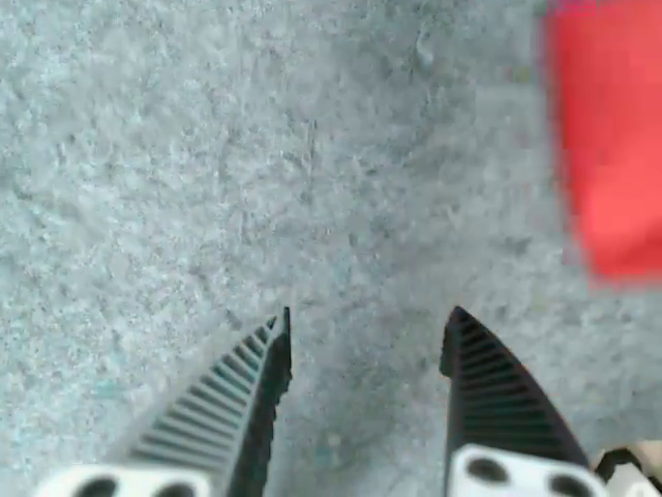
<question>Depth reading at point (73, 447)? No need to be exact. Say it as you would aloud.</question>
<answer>twenty-six centimetres</answer>
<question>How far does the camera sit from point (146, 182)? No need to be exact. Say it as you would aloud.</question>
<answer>twenty-one centimetres</answer>
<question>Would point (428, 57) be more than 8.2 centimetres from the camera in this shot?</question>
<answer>yes</answer>
